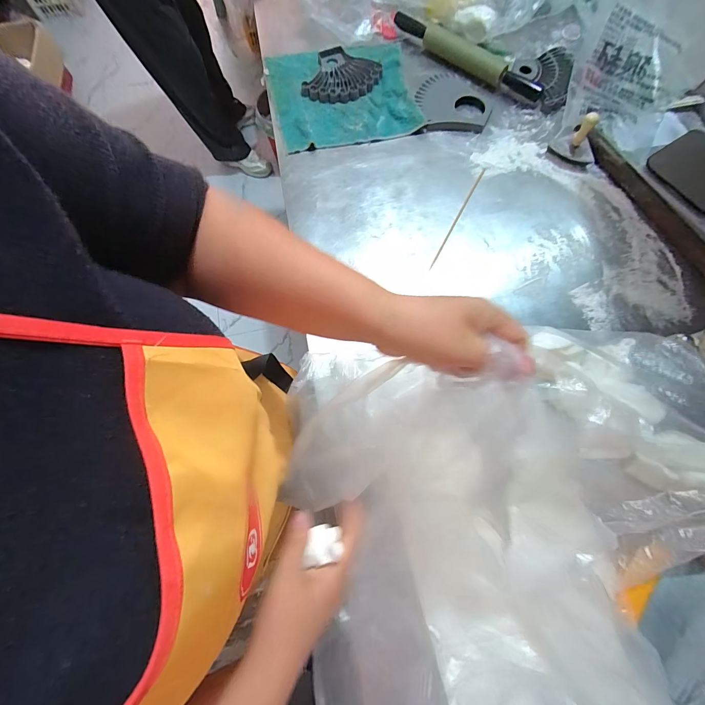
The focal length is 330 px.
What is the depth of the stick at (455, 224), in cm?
57.5
